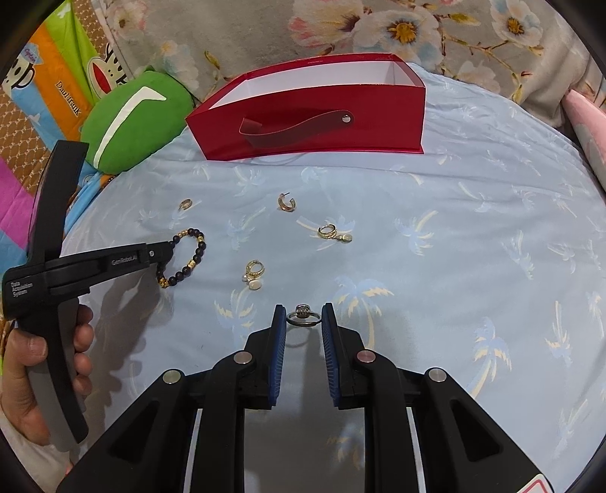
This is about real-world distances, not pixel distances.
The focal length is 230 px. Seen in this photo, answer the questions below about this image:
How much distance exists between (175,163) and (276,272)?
341 millimetres

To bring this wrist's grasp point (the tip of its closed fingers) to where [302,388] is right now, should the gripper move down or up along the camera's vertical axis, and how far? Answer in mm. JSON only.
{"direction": "down", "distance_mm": 43}

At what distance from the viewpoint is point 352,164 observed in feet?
0.849

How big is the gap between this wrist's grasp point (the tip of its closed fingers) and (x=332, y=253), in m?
0.070

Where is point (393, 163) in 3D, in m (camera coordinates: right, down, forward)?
(0.105, -0.108, 0.250)

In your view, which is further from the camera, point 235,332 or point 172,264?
point 172,264

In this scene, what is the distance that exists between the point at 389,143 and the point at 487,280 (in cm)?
20.2

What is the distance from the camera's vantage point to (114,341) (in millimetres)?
164

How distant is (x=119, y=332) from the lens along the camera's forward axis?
170 millimetres

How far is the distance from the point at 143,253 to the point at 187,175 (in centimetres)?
20.7

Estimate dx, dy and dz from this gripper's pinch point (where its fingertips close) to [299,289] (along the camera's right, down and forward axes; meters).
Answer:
(-0.005, -0.011, 0.040)

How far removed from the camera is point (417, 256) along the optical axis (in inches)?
6.59

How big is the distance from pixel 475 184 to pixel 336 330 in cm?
24.0

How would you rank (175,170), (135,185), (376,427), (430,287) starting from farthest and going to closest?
(135,185), (175,170), (430,287), (376,427)

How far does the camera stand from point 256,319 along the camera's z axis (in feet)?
0.523

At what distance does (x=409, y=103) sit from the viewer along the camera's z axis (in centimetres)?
20.4

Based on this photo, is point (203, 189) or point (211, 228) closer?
point (211, 228)

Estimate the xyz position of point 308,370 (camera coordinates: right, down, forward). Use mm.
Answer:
(2, 70, 132)

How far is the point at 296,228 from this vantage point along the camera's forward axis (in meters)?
0.208

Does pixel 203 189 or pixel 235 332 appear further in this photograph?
pixel 203 189

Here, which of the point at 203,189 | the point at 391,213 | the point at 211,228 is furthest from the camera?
the point at 203,189

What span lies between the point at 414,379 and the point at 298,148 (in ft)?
0.957

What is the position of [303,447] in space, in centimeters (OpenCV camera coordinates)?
(0.0, 11.0, 10.1)

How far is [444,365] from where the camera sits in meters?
0.114

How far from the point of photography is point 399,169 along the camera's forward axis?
0.793 ft

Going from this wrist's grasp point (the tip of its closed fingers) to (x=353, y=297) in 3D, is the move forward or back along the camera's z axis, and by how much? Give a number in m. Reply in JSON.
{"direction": "forward", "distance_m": 0.028}

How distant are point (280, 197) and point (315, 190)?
0.120 feet
